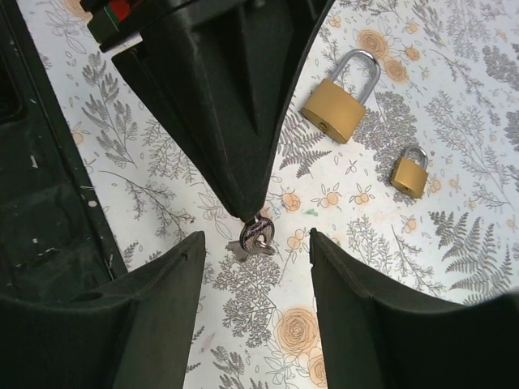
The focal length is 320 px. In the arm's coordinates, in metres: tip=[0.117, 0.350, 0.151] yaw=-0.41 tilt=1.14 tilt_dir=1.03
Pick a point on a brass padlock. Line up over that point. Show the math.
Brass padlock: at (330, 109)
Where the gripper would land: (217, 257)
Offset right in the picture ~ 0.103 m
Offset up in the picture ~ 0.144 m
Picture right, in the arm's axes = (cos(yaw), sin(yaw)) = (cos(-0.41), sin(-0.41)) = (0.917, -0.399)
Picture up, in the arm's axes = (-sin(yaw), cos(yaw)) = (0.399, 0.917)
Move = offset right * picture right + offset up * picture up = 0.103 * (0.917, -0.399) + 0.144 * (0.399, 0.917) = (0.152, 0.091) m
Target = tip + move = (0.117, 0.350) + (0.152, 0.091) = (0.269, 0.441) m
Length of the move = sqrt(0.152**2 + 0.091**2) = 0.177 m
Lined up before the move (within 0.02 m)? 0.177 >= 0.02, so no
